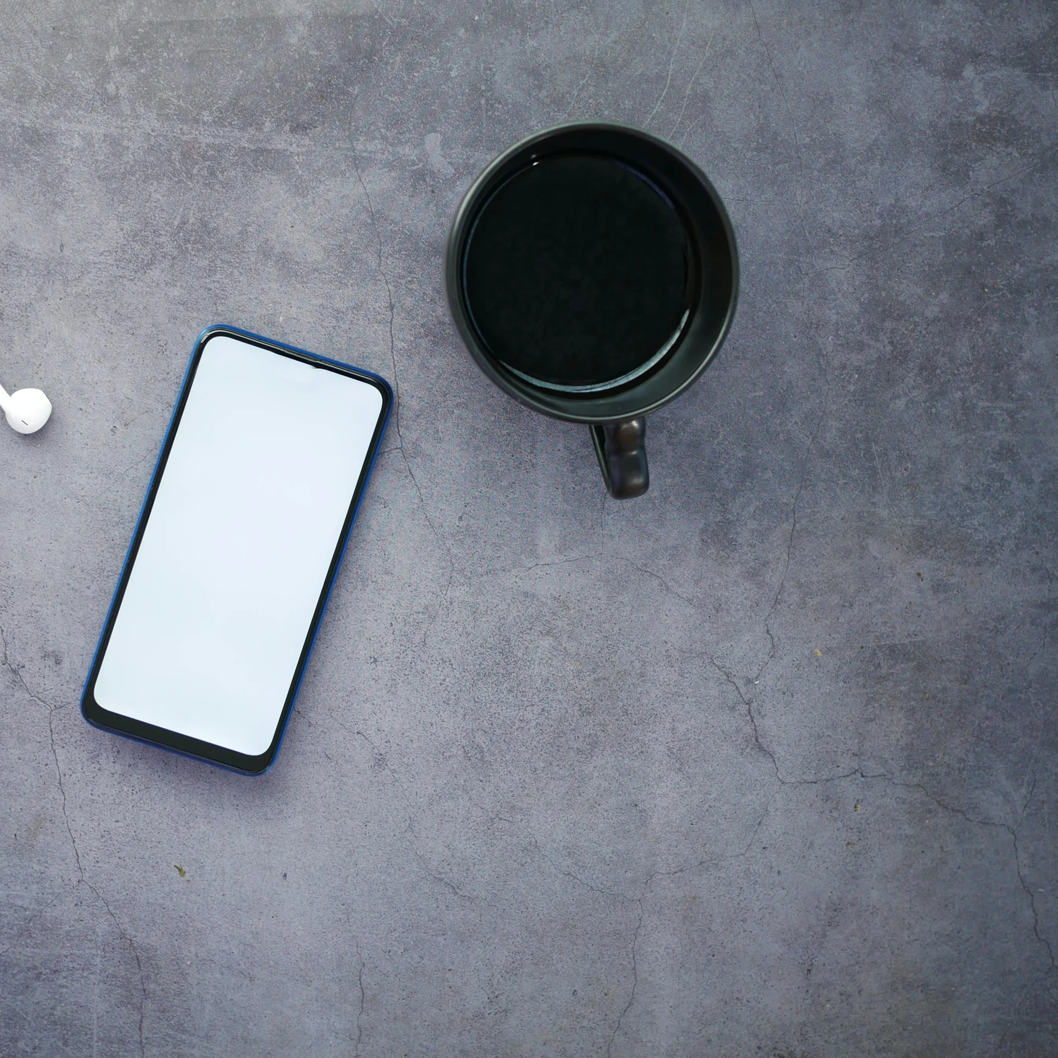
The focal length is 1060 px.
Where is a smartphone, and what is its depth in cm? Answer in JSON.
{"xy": [237, 549], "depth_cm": 39.9}
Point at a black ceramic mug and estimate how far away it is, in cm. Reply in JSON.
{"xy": [594, 281], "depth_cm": 34.3}
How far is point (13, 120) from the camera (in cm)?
40.6
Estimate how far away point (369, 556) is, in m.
0.41
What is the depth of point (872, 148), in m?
0.41
